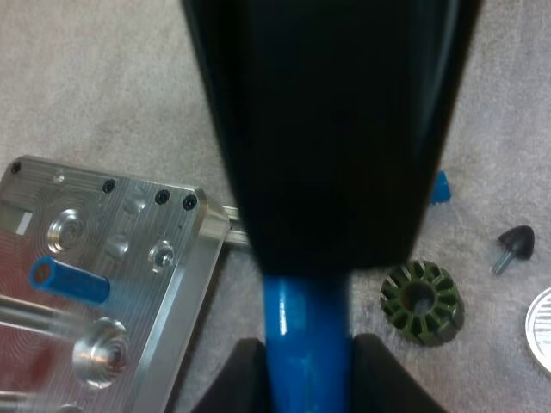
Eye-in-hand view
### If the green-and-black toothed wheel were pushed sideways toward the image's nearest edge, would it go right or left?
right

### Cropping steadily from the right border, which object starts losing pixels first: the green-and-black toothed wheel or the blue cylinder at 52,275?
the green-and-black toothed wheel

